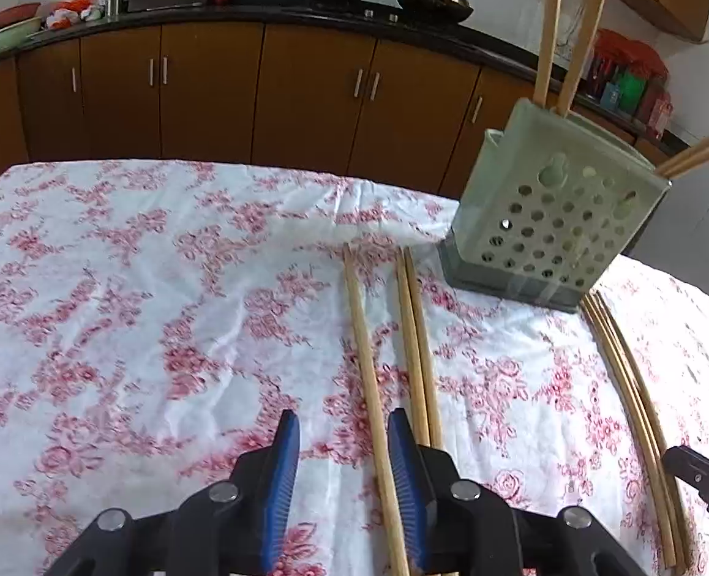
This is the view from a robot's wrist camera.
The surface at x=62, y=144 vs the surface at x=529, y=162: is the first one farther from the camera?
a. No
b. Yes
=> b
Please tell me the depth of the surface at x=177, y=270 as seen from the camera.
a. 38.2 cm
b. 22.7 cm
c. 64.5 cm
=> b
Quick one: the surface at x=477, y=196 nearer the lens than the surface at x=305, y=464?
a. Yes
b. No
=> b
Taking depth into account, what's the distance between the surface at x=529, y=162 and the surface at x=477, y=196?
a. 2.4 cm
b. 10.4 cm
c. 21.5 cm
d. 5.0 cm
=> d
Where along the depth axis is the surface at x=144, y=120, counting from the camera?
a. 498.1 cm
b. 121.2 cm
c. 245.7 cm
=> b
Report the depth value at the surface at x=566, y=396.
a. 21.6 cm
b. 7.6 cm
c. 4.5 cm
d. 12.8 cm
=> a
